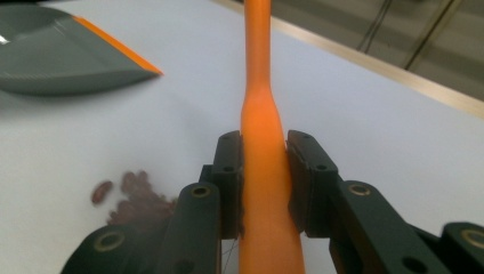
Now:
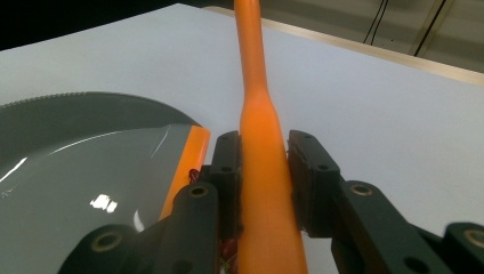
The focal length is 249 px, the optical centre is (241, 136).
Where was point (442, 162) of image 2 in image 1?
[396, 183]
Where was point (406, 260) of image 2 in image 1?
on the gripper
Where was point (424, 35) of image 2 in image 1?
[420, 45]
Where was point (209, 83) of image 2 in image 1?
[179, 76]
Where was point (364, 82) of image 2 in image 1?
[339, 91]
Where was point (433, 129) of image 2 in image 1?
[395, 147]
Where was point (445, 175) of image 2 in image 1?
[396, 196]
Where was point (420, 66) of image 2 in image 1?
[401, 79]
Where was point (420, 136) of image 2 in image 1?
[381, 153]
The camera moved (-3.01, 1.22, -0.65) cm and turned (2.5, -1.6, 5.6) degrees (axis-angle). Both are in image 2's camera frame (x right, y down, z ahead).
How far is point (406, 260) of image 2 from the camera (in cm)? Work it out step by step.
Match in image 1: it moves with the camera, so can't triangulate
Depth ≈ 4.7 cm
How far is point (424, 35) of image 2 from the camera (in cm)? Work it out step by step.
Match in image 1: (420, 45)
Lens distortion: small
Corrected for the turn = (420, 45) rotated by (-2.5, 1.6, -5.6) degrees = (418, 38)
Parallax in x = 418 − 424 = -6 px, too small to triangulate
Depth ≈ 115.1 cm
